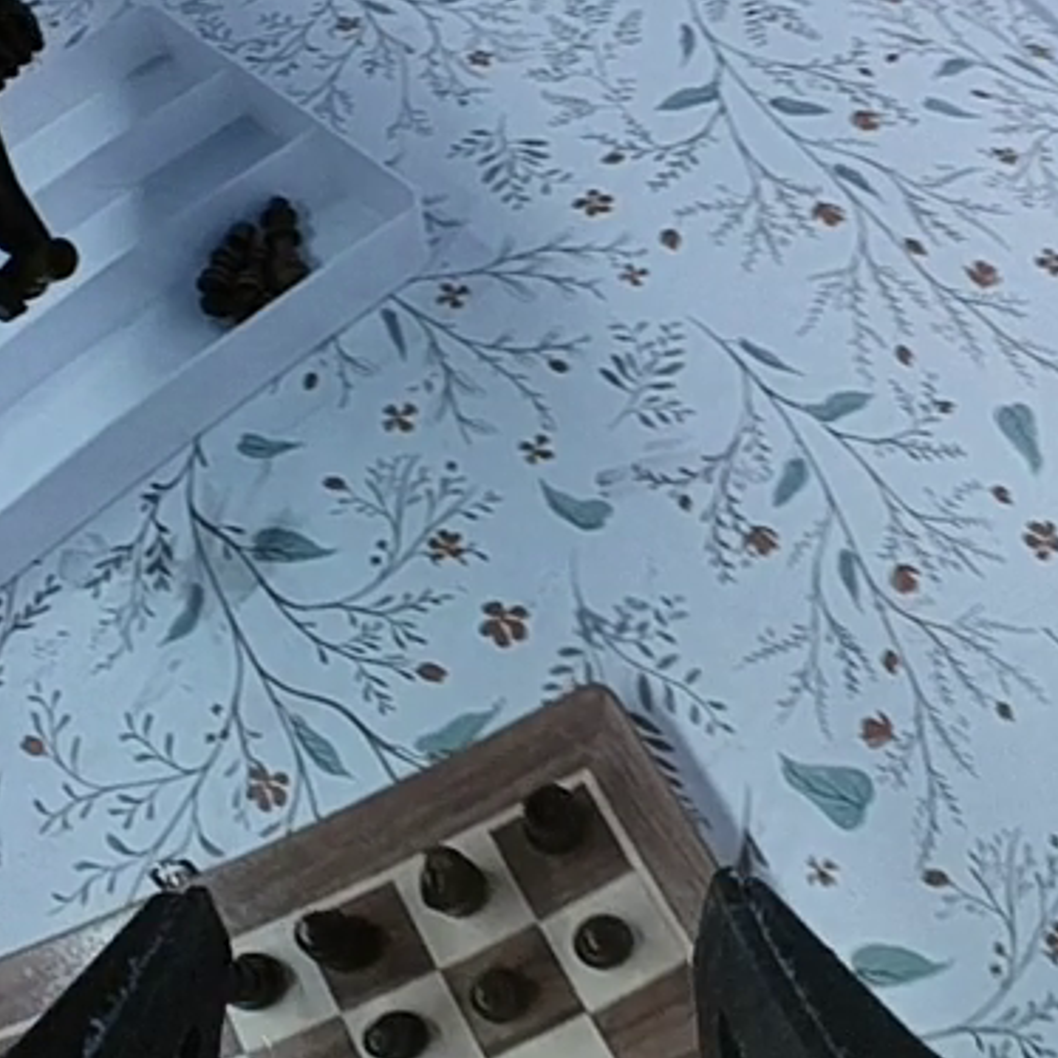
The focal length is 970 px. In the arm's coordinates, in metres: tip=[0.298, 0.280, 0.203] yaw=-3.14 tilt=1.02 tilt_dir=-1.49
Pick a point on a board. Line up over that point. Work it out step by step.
Board: pixel (598, 1053)
Spot straight below the gripper: (532, 968)
Gap right in the picture ≈ 0.017 m
Gap up in the picture ≈ -0.025 m
Picture right, in the arm's axes = (cos(yaw), sin(yaw)) = (cos(-3.14), sin(-3.14)) = (-1.000, -0.002)
Picture up, in the arm's axes = (-sin(yaw), cos(yaw)) = (0.002, -1.000)
Move = gap right × picture right + gap up × picture up = 0.017 × (-1.000, -0.002) + (-0.025) × (0.002, -1.000) = (-0.017, 0.025) m
Target = tip + move = (0.298, 0.280) + (-0.017, 0.025) = (0.281, 0.305) m
Length of the move = √((-0.017)² + 0.025²) = 0.030 m
Lined up before the move (within 0.02 m)? 0.030 ≥ 0.02, so no
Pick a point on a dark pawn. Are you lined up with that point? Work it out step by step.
Dark pawn: pixel (454, 886)
Spot straight below the gripper: (532, 968)
Gap right in the picture ≈ -0.020 m
Gap up in the picture ≈ 0.024 m
Picture right, in the arm's axes = (cos(yaw), sin(yaw)) = (cos(-3.14), sin(-3.14)) = (-1.000, -0.002)
Picture up, in the arm's axes = (-sin(yaw), cos(yaw)) = (0.002, -1.000)
Move = gap right × picture right + gap up × picture up = -0.020 × (-1.000, -0.002) + 0.024 × (0.002, -1.000) = (0.020, -0.024) m
Target = tip + move = (0.298, 0.280) + (0.020, -0.024) = (0.318, 0.256) m
Length of the move = √(0.020² + (-0.024)²) = 0.031 m
Lined up (within 0.02 m)? 0.031 ≥ 0.02, so no
